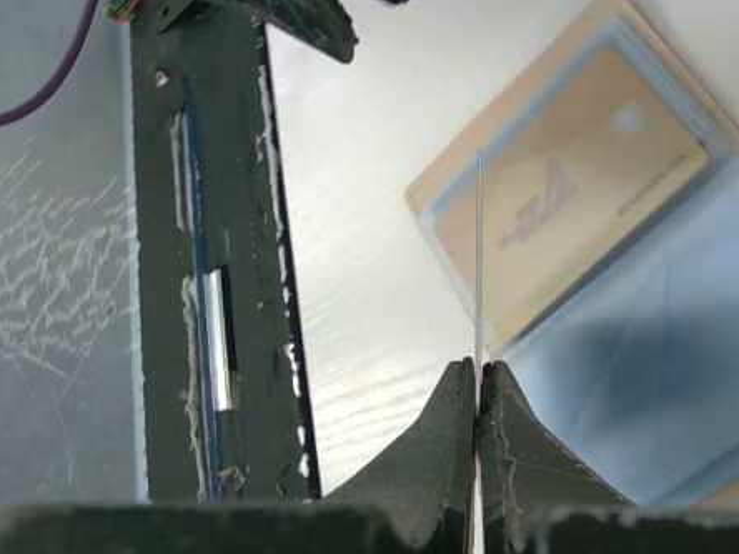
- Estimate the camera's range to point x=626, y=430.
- The depth is 18.8 centimetres.
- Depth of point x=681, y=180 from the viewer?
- Roughly 19.3 centimetres.
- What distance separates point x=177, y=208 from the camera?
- Depth: 39.1 centimetres.
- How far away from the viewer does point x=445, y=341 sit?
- It's 25.3 centimetres away.
